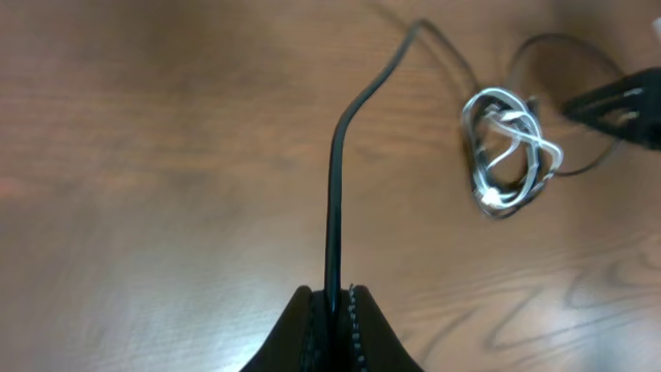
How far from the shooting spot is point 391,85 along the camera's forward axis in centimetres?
34.5

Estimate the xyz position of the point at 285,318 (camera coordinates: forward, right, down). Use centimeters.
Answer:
(7.2, -1.0, 2.9)

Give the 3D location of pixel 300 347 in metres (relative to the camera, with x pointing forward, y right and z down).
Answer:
(0.063, -0.006, 0.030)

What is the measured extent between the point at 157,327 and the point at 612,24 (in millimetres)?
688

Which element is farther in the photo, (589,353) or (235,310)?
(589,353)

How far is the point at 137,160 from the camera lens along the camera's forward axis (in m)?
0.259

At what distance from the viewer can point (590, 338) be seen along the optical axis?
44.8 centimetres

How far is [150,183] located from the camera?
26.1 cm

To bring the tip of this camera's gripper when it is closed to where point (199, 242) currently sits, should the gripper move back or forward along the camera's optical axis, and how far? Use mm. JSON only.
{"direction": "forward", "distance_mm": 178}

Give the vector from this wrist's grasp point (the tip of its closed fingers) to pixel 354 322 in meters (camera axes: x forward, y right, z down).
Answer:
(-0.020, 0.006, -0.003)

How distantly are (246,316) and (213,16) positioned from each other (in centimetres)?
25.7

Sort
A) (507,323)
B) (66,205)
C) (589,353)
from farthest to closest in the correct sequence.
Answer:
(589,353) > (507,323) > (66,205)

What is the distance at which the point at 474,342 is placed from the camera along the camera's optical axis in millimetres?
375

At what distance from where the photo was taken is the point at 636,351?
483mm

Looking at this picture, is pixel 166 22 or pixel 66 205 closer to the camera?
pixel 66 205

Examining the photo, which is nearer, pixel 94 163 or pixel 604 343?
pixel 94 163

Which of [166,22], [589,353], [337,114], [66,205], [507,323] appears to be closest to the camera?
[66,205]

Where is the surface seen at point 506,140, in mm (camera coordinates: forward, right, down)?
(402, 209, -56)

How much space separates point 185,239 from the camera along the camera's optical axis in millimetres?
270

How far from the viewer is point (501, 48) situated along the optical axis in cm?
40.3

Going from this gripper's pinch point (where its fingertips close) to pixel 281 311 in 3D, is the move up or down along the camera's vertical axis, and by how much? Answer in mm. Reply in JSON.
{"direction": "down", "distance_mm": 77}

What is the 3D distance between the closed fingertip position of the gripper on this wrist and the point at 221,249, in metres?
0.207

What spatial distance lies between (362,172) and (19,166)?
26.6 cm

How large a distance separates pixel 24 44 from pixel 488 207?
0.443 meters

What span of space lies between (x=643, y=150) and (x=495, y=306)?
366mm

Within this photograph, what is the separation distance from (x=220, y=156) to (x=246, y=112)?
0.045m

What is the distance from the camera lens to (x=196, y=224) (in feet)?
0.895
